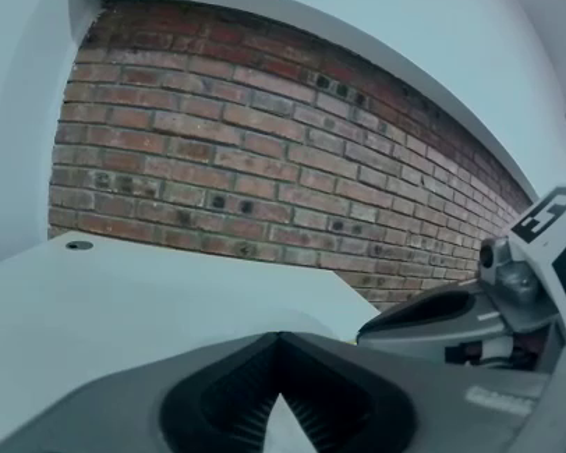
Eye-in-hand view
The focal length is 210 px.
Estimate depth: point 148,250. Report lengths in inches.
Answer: 18.8 in from the camera.
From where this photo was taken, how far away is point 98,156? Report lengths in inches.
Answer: About 16.8 in.
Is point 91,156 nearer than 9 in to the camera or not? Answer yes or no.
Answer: No.
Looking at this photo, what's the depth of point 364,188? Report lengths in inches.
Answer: 25.9 in from the camera.
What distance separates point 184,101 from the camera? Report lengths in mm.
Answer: The camera is 468 mm from point 184,101.
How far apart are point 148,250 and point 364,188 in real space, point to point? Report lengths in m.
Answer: Around 0.659 m.
